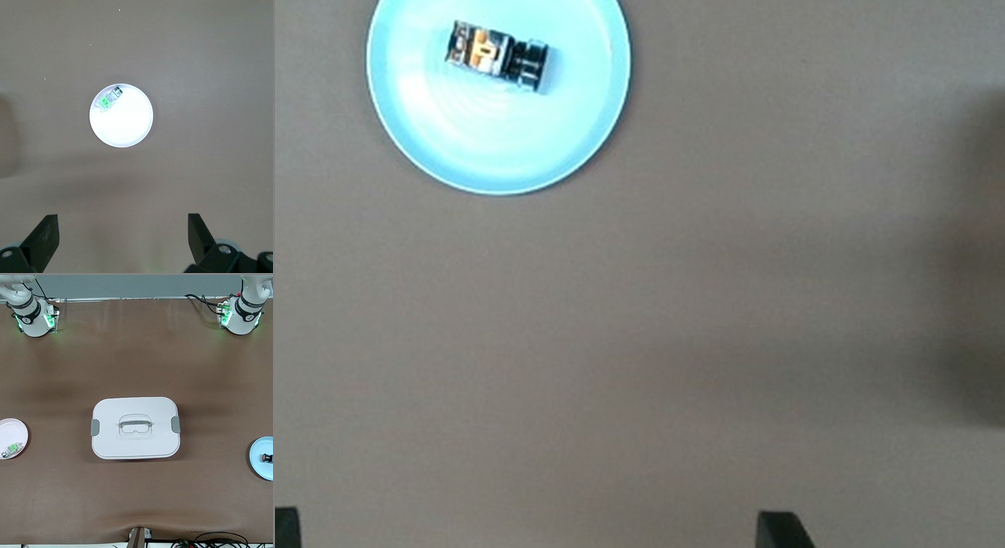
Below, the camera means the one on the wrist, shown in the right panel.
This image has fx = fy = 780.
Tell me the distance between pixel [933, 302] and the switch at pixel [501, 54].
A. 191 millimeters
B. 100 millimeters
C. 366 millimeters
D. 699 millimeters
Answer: C.
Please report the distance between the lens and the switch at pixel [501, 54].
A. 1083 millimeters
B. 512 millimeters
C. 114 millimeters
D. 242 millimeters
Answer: B.
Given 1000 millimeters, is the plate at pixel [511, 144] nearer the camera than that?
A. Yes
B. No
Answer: A.
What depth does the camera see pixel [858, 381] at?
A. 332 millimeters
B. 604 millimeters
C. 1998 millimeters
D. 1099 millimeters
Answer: B.
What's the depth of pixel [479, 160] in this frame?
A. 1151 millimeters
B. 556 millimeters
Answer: B.
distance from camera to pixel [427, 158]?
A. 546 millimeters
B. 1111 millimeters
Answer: A.
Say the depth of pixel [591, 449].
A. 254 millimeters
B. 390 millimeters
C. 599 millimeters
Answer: C.
